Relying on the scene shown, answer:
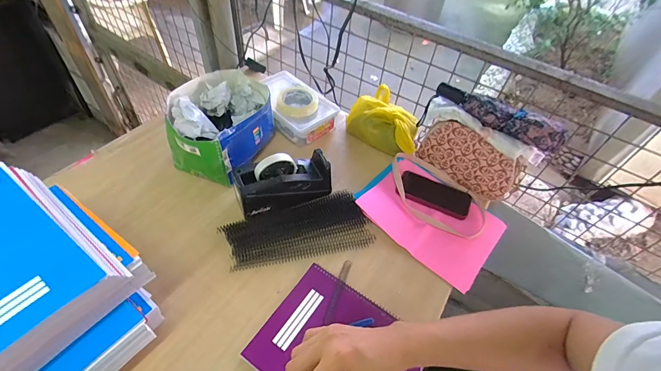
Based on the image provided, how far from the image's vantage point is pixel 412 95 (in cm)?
86.7

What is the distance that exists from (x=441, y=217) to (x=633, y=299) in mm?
579

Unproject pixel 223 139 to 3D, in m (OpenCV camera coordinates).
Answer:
(-0.217, -0.093, 0.672)

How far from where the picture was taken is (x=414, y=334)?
0.353 metres

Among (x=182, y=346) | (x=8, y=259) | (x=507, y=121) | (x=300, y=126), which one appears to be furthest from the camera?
(x=300, y=126)

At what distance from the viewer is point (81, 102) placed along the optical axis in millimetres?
2296

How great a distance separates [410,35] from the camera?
2.531 feet

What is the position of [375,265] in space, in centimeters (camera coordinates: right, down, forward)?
(9.0, 16.1, 66.9)

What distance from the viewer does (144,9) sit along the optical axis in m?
1.291

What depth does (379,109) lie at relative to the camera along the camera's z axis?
2.739 feet

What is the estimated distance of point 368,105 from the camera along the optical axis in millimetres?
864

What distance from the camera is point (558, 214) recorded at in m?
2.440

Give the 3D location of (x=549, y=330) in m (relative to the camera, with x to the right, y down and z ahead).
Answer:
(0.235, 0.156, 0.359)

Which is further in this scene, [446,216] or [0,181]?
[446,216]

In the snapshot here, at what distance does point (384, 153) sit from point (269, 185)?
1.101ft

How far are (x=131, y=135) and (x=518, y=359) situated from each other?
0.927 meters

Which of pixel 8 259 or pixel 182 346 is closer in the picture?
pixel 8 259

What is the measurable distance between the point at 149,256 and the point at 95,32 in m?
1.667

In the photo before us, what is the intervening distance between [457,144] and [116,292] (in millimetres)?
702

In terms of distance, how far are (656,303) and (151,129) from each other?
1.357 meters

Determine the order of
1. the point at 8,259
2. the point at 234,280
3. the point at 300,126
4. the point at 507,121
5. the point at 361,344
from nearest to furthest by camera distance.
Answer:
1. the point at 361,344
2. the point at 8,259
3. the point at 234,280
4. the point at 507,121
5. the point at 300,126

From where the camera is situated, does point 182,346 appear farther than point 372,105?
No

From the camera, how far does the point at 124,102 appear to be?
6.794 ft
